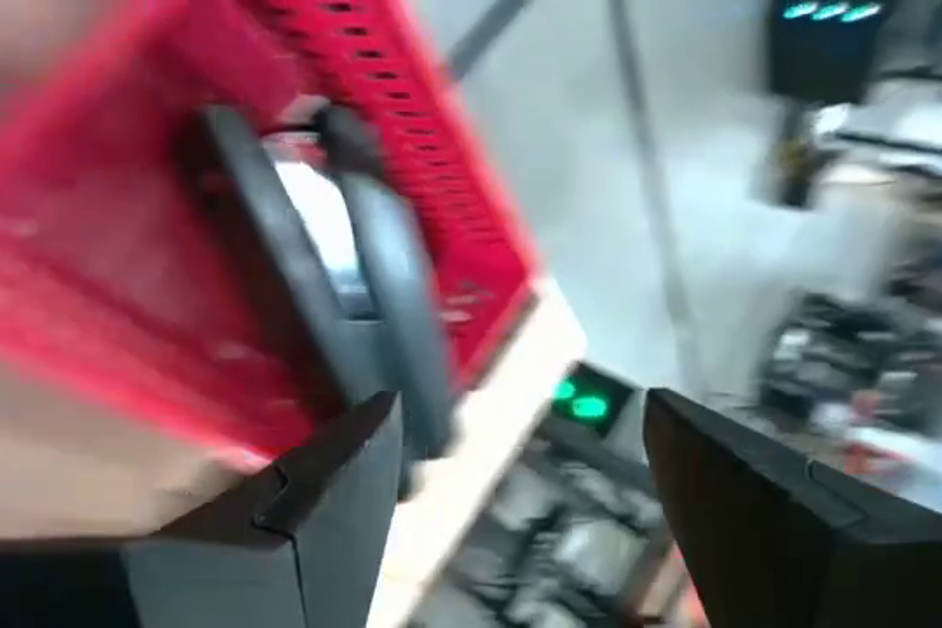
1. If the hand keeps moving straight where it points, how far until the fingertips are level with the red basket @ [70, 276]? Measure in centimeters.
4.9 centimeters
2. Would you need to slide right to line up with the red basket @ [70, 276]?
no
